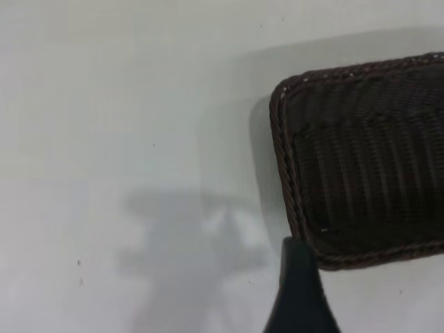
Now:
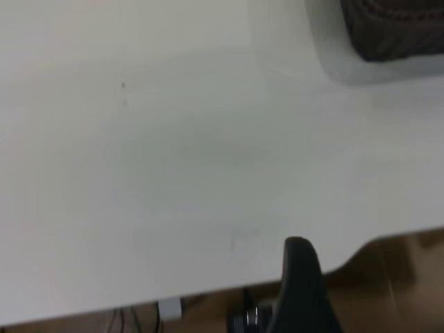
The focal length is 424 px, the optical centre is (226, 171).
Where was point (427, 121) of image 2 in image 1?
[359, 298]
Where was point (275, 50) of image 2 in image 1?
[223, 225]
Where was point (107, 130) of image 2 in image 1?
[62, 317]
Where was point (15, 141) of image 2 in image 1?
out of view
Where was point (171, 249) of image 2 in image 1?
out of view
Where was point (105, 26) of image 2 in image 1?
[53, 199]
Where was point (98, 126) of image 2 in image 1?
[52, 312]
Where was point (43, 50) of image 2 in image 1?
out of view
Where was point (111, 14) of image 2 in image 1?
[58, 185]
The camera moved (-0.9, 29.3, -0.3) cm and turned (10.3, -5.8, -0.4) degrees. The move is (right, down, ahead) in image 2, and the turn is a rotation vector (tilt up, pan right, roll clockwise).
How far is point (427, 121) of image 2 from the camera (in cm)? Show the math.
Same point in image 1: (359, 298)
Lens distortion: small
Corrected for the turn = (359, 298) rotated by (-10.3, 5.8, 0.4) degrees = (419, 395)
Shift in y = 395 - 121 = 274 px
Pixels from centre = 395 - 171 = 224 px
Depth = (focal length × move down - pixels from centre × move ahead) / shift = (424 × 29.3 - 224 × (-0.3)) / 274 = (12423.2 - (-67.2)) / 274 = 12490.4 / 274 = 45.6 cm
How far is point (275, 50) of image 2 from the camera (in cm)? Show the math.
Same point in image 1: (223, 225)
Lens distortion: small
Corrected for the turn = (223, 225) rotated by (-10.3, 5.8, 0.4) degrees = (266, 306)
Shift in y = 306 - 50 = 256 px
Pixels from centre = 306 - 171 = 135 px
Depth = (focal length × move down - pixels from centre × move ahead) / shift = (424 × 29.3 - 135 × (-0.3)) / 256 = (12423.2 - (-40.5)) / 256 = 12463.7 / 256 = 48.7 cm
